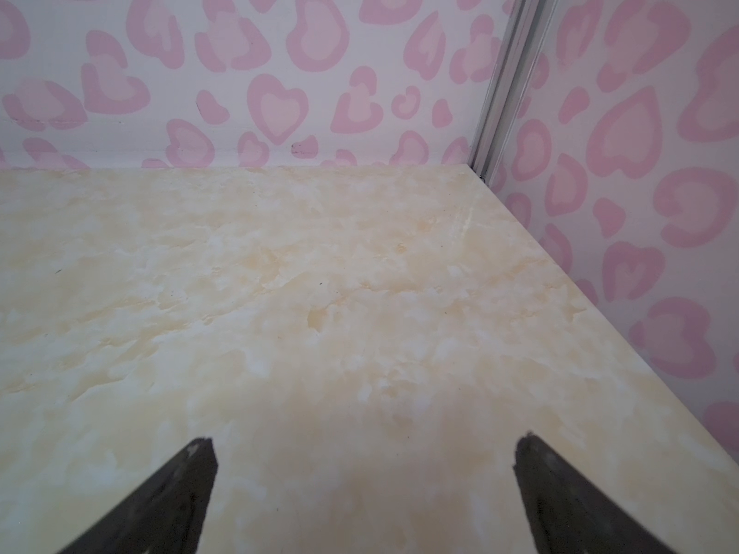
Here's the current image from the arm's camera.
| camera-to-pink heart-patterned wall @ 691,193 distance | 26.2 cm |
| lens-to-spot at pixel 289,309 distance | 24.4 cm |
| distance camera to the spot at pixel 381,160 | 46.7 cm |
